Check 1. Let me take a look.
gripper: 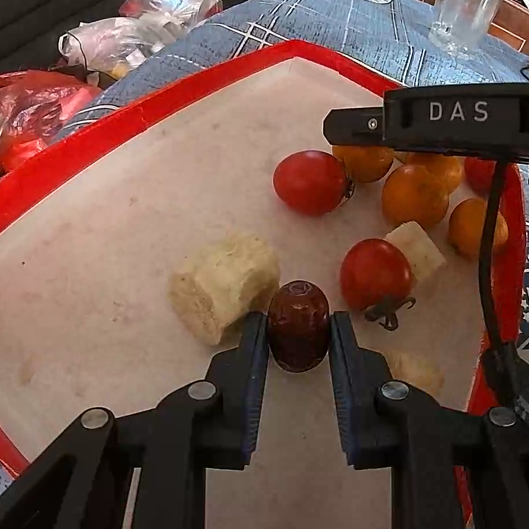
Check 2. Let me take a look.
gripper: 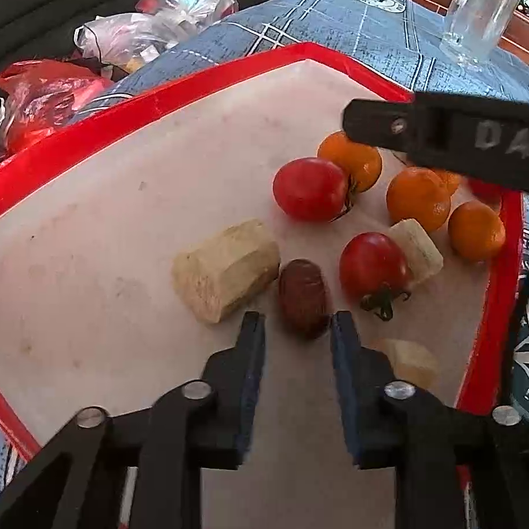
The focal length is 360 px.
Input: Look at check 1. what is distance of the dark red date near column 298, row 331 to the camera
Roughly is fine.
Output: 109 millimetres.
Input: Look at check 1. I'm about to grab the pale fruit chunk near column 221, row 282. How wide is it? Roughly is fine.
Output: 25 millimetres.
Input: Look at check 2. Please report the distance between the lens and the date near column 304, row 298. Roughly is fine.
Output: 128 millimetres.
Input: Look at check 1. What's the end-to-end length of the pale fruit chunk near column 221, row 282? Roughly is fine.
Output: 41 millimetres.
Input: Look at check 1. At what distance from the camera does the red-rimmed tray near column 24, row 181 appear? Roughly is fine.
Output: 116 millimetres.
